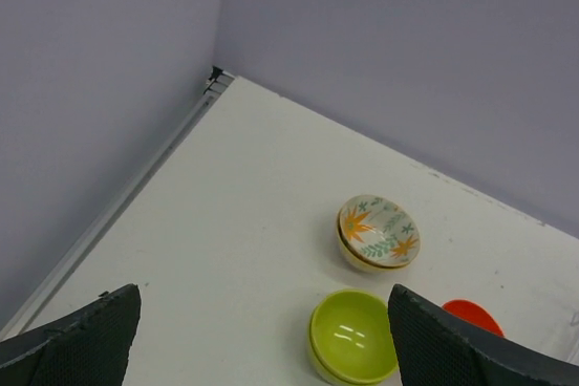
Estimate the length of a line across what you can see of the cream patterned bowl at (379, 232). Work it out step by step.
Actual span ≈ 12.2 cm
Edges: (348, 201), (409, 262)
Apparent span = sqrt((409 - 348)^2 + (262 - 201)^2) = 86 px
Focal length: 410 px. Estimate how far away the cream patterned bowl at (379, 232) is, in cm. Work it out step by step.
Depth = focal length * actual span / apparent span = 410 * 12.2 / 86 = 58.2 cm
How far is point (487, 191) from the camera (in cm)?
80.6
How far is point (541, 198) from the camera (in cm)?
77.8
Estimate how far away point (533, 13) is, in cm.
57.1
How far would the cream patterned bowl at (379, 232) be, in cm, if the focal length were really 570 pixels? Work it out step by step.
Depth = focal length * actual span / apparent span = 570 * 12.2 / 86 = 80.9 cm
